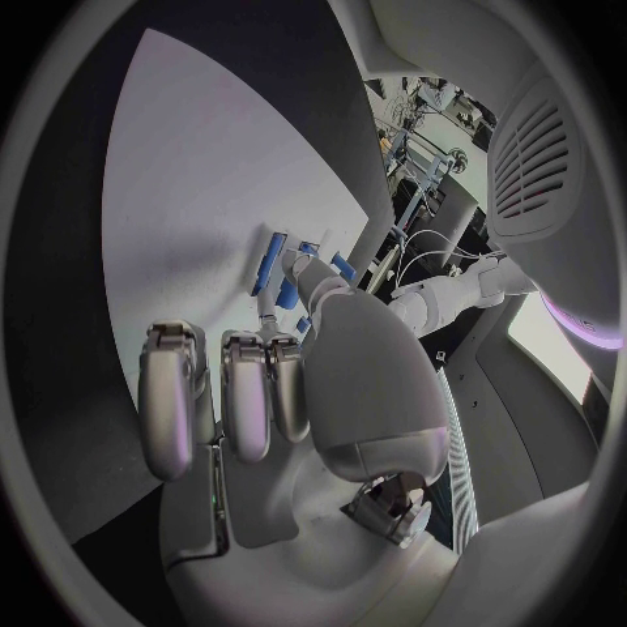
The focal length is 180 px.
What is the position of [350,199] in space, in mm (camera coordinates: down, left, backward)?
(-135, -62, -235)

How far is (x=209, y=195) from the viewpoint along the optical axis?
87mm

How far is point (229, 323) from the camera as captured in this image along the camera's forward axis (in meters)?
0.172

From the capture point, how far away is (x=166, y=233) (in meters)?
0.077

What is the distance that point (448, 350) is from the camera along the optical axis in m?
2.359

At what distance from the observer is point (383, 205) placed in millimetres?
388

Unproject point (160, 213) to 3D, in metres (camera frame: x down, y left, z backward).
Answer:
(-0.042, 0.079, -0.068)

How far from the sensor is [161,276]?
86 mm

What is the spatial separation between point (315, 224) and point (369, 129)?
0.125m

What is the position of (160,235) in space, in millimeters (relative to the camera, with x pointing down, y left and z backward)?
(-35, 84, -74)

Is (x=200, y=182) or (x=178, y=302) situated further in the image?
(x=178, y=302)

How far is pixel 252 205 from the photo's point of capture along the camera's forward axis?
11.8 cm

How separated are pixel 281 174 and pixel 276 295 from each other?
10.0cm

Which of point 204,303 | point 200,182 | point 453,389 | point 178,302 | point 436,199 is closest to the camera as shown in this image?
point 200,182

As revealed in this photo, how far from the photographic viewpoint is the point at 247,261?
0.148 m

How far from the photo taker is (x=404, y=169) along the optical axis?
123.6 cm

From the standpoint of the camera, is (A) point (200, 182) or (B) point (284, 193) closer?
(A) point (200, 182)

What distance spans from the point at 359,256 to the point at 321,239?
0.927 ft

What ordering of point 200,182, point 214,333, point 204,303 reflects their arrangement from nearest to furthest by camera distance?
point 200,182 → point 204,303 → point 214,333

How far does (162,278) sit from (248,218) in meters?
0.071

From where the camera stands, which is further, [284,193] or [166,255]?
[284,193]

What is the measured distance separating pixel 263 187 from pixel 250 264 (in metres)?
0.057

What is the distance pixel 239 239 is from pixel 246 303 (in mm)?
67
